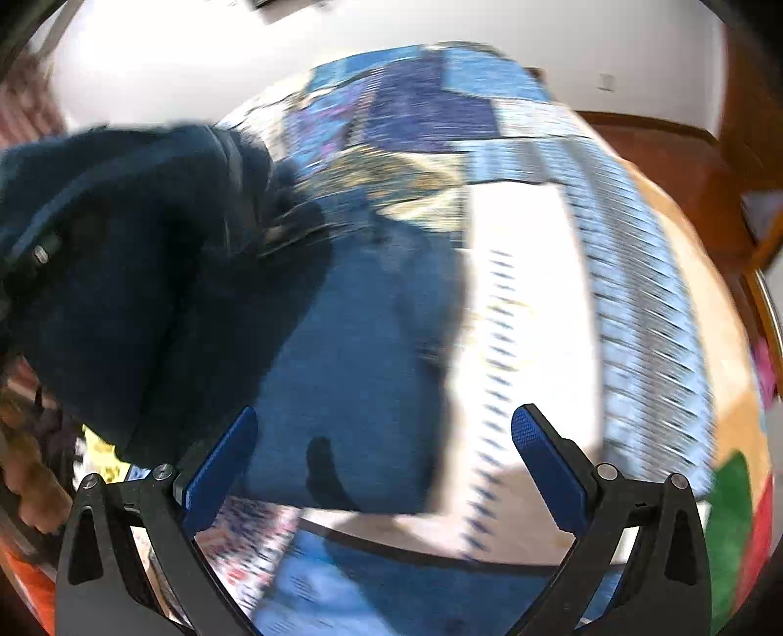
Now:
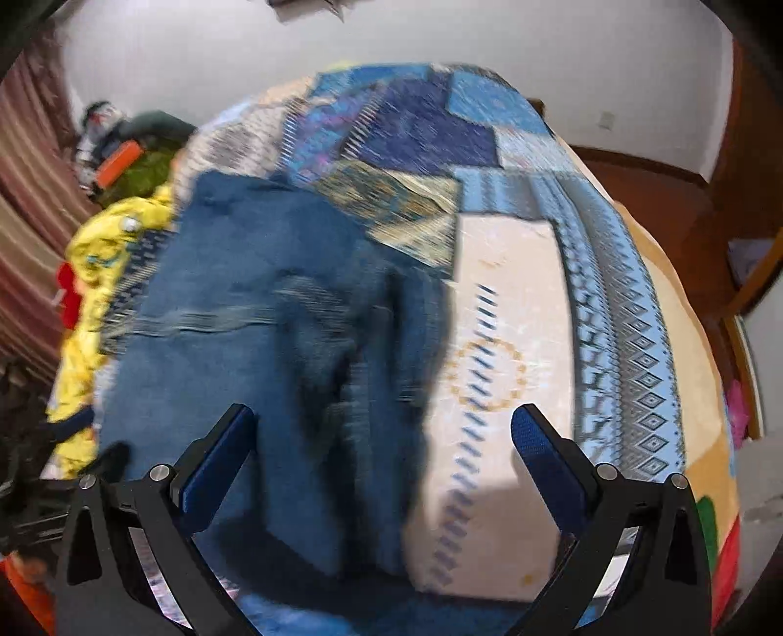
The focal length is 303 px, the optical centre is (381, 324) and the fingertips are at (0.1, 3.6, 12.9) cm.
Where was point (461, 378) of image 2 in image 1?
[482, 341]
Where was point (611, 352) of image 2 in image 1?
[631, 305]
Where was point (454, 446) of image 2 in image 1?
[480, 408]
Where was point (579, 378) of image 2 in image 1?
[600, 331]
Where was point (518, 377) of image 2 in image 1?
[538, 336]
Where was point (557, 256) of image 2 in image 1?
[568, 215]
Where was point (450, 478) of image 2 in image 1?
[478, 442]
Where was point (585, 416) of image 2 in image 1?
[609, 369]
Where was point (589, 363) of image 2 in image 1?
[609, 316]
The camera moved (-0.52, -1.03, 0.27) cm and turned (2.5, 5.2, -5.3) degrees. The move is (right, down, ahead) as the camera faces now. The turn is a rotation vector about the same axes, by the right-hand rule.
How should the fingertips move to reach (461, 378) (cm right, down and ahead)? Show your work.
Match in image 1: (482, 341)
Lens distortion: too large to triangulate
Depth by eye ≈ 18.0 cm
Right of the camera ≈ 5.0 cm
Down from the camera ≈ 3.3 cm
From the fingertips = (right, down, depth) − fingertips = (5.0, 3.3, 18.0) − (0.1, 3.6, 12.9) = (4.9, -0.3, 5.1) cm
Would closing now pinch that exact spot? no
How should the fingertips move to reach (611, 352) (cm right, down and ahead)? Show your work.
Match in image 1: (631, 305)
Lens distortion: too large to triangulate
Depth by eye ≈ 15.9 cm
Right of the camera ≈ 15.5 cm
Down from the camera ≈ 1.9 cm
From the fingertips = (right, down, depth) − fingertips = (15.5, 1.9, 15.9) − (0.1, 3.6, 12.9) = (15.4, -1.7, 3.0) cm
Would closing now pinch that exact spot? no
